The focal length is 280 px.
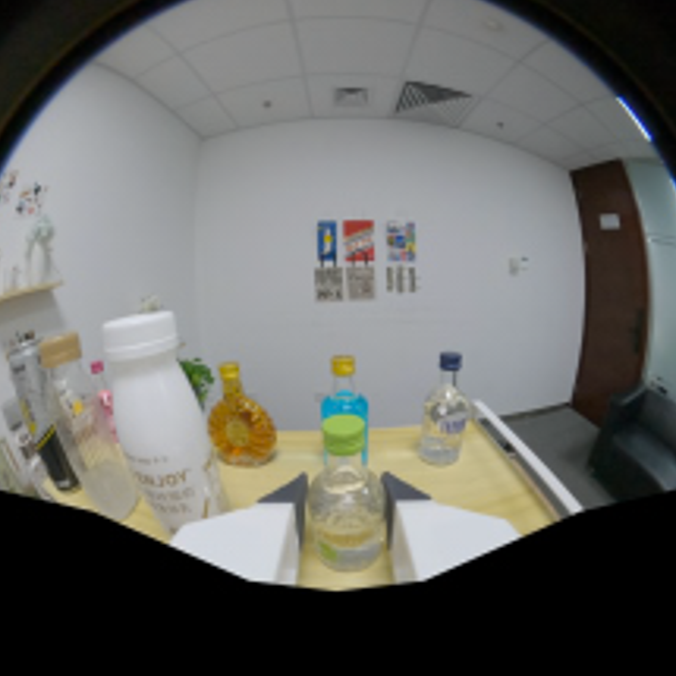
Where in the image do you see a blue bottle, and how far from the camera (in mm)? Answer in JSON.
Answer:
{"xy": [344, 407], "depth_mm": 205}

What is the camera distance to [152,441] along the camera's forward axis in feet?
0.30

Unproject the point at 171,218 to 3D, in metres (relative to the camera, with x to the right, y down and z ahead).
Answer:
(-1.099, -0.800, 1.444)

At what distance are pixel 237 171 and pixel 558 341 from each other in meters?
3.10

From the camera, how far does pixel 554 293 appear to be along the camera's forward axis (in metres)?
1.86

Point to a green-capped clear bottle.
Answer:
(344, 501)

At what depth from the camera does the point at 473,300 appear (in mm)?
1881

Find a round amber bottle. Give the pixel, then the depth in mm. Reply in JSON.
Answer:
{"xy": [240, 422], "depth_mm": 212}

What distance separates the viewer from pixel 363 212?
1.76 metres

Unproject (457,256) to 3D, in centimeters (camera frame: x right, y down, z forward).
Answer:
(87.2, -60.2, 181.7)

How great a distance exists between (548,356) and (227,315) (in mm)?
2774

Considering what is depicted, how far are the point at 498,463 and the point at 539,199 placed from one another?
8.508 ft

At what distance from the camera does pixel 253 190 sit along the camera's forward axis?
1.72 metres

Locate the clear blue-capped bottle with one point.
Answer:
(444, 416)

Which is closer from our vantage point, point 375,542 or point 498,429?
point 375,542

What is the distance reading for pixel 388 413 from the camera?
6.778 ft

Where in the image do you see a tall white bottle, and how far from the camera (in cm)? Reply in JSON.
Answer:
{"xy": [158, 422], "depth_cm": 9.6}

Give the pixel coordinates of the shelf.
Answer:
(29,293)

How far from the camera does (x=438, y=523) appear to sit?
0.226 feet

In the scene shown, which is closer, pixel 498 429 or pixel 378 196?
pixel 498 429

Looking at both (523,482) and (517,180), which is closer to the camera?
(523,482)

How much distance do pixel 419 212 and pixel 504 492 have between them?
1946mm

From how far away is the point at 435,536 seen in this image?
0.06 metres
